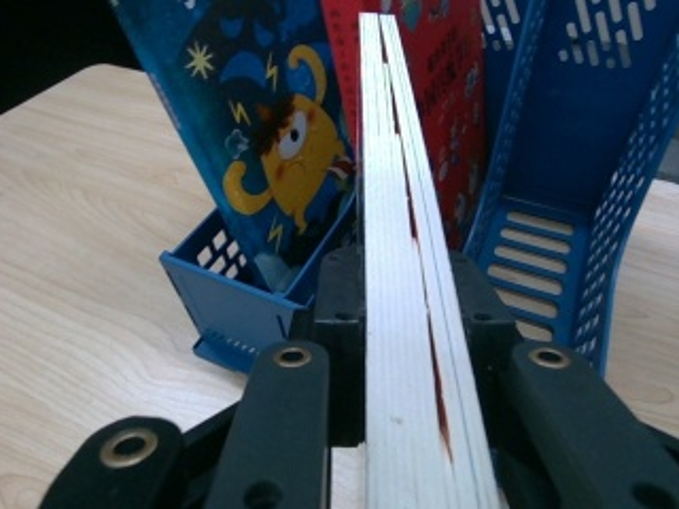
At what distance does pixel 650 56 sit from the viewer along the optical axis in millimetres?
305

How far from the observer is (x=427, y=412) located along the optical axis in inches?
2.53

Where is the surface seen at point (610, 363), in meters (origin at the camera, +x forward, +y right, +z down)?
(0.312, 0.188, 0.076)

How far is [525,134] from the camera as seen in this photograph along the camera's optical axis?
1.257 ft

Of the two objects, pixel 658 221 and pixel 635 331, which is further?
pixel 658 221

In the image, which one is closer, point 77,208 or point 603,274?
point 603,274

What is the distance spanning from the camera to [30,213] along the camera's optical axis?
46.9 centimetres

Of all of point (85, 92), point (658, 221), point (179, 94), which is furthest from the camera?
point (85, 92)

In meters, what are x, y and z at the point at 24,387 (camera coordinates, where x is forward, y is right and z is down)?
(0.335, -0.225, 0.095)

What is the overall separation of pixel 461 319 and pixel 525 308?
29.4 cm

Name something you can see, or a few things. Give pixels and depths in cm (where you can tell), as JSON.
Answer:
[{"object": "rack", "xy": [639, 158]}, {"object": "blue monster book", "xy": [257, 138], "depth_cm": 27.6}]

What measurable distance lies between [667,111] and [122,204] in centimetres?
45.8

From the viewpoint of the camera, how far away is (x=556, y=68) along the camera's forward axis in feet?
1.11

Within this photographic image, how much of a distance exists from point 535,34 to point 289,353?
29.3 cm

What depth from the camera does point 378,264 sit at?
85mm

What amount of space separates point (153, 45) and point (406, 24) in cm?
11.9

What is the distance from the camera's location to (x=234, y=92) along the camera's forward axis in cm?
25.6

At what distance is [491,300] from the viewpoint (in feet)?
0.28
